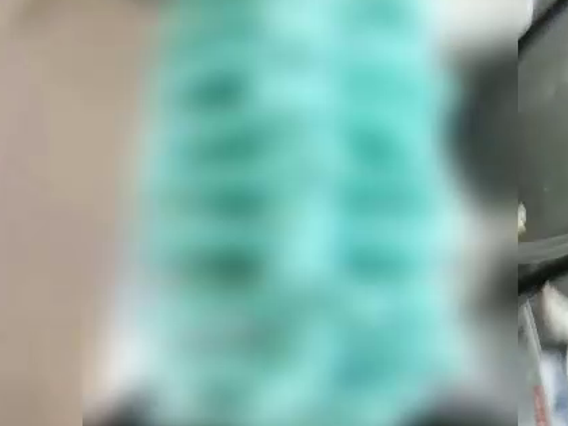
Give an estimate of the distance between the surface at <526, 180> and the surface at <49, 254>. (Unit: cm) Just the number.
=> 278.8
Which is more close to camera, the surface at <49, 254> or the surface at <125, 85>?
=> surface at <49, 254>
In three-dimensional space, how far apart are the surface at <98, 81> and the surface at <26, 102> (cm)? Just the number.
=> 14.2
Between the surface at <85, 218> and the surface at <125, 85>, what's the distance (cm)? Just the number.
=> 27.3
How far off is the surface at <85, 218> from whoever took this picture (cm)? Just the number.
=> 58.2
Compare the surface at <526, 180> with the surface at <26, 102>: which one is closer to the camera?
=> surface at <26, 102>
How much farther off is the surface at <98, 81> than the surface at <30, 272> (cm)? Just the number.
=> 21.8
